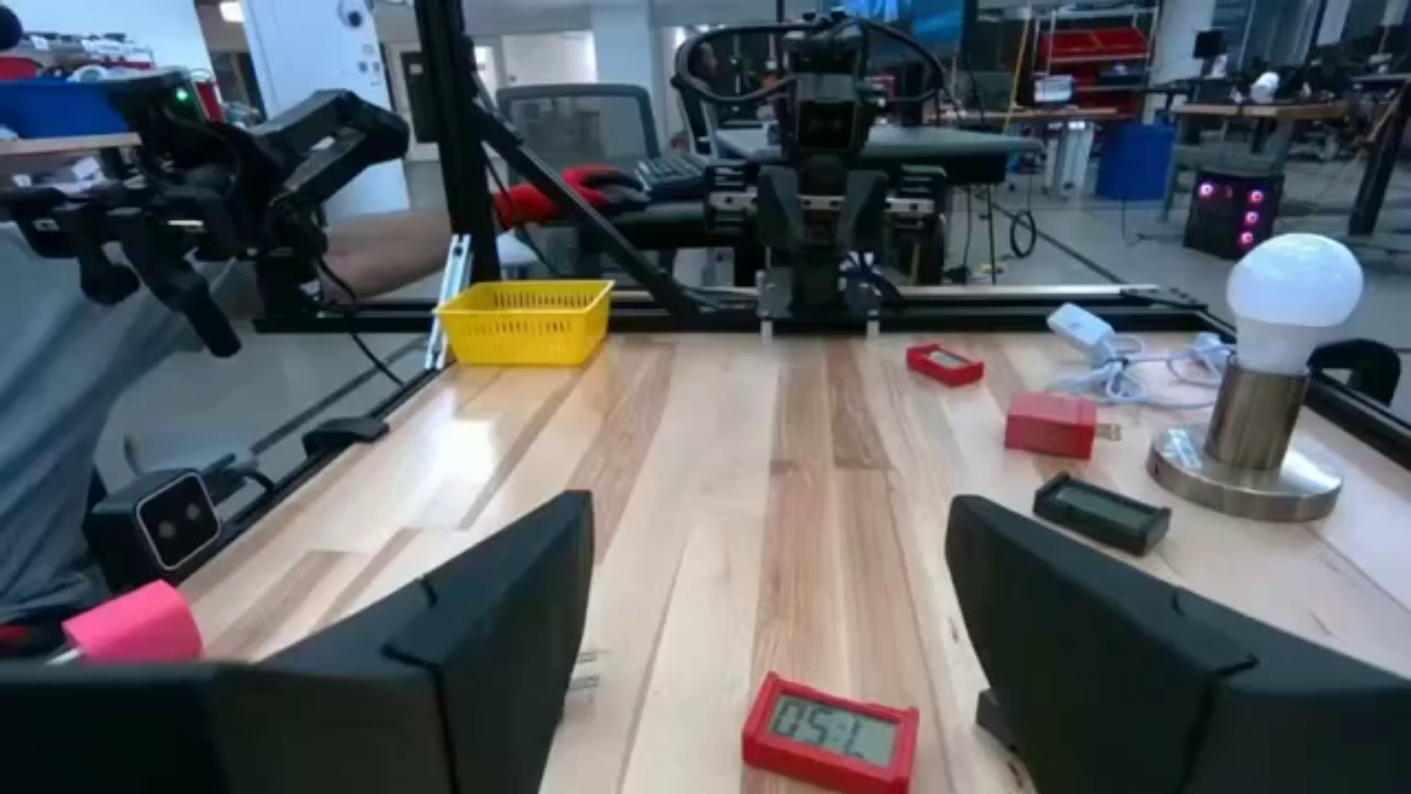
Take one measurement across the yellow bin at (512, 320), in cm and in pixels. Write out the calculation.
Real span ~ 15.2 cm
Opposite edges: (442, 323), (605, 323)
Apparent span = 605 - 442 = 163 px
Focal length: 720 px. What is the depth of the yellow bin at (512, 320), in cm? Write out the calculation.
Distance = focal length * real span / apparent span = 720 * 15.2 / 163 = 67.1 cm
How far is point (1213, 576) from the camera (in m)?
0.365
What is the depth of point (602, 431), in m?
0.547
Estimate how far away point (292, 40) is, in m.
2.937
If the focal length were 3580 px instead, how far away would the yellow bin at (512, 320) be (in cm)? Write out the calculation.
Distance = focal length * real span / apparent span = 3580 * 15.2 / 163 = 333.8 cm
